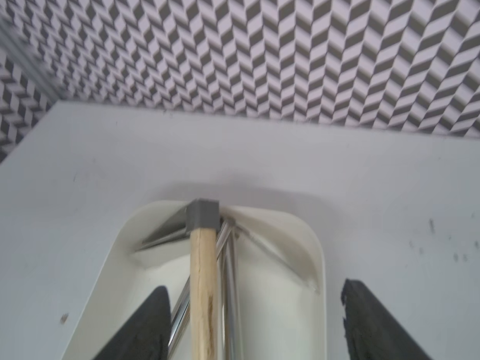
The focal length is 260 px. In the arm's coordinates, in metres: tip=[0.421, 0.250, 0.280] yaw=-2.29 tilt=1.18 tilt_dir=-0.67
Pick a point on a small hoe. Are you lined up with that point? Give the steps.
Small hoe: pixel (203, 269)
Spot straight below the gripper: (259, 356)
Error right in the picture: about -0.052 m
Error up in the picture: about 0.064 m
Picture right, in the arm's axes = (cos(yaw), sin(yaw)) = (cos(-2.29), sin(-2.29)) = (-0.659, -0.752)
Picture up, in the arm's axes = (-sin(yaw), cos(yaw)) = (0.752, -0.659)
Move = error right * picture right + error up * picture up = -0.052 * (-0.659, -0.752) + 0.064 * (0.752, -0.659) = (0.082, -0.003) m
Goal = tip + move = (0.421, 0.250) + (0.082, -0.003) = (0.503, 0.247) m
Length of the move = sqrt(0.082^2 + (-0.003)^2) = 0.082 m
Lined up (within 0.02 m)? 0.082 >= 0.02, so no
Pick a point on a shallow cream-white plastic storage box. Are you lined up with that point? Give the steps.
Shallow cream-white plastic storage box: pixel (321, 269)
Spot straight below the gripper: (259, 356)
Error right in the picture: about 0.075 m
Error up in the picture: about 0.071 m
Picture right, in the arm's axes = (cos(yaw), sin(yaw)) = (cos(-2.29), sin(-2.29)) = (-0.659, -0.752)
Picture up, in the arm's axes = (-sin(yaw), cos(yaw)) = (0.752, -0.659)
Move = error right * picture right + error up * picture up = 0.075 * (-0.659, -0.752) + 0.071 * (0.752, -0.659) = (0.004, -0.103) m
Goal = tip + move = (0.421, 0.250) + (0.004, -0.103) = (0.425, 0.147) m
Length of the move = sqrt(0.004^2 + (-0.103)^2) = 0.103 m
Lined up (within 0.02 m)? 0.103 >= 0.02, so no
